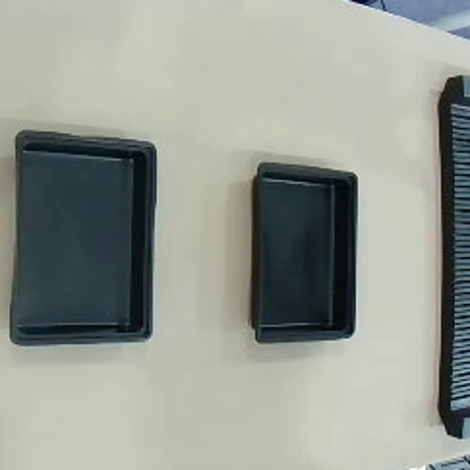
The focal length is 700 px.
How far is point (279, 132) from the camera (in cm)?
74.5
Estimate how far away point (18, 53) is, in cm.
61.5
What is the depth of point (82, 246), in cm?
65.9
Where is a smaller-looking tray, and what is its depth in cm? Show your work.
Pixel: (302, 285)
Endpoints: (302, 340), (306, 168)
Size in pixels = √((306 - 302)² + (340 - 168)²) = 172 px
True size ≈ 18.8 cm
Distance from the camera = focal length × true size / size in pixels = 700 × 18.8 / 172 = 76.5 cm
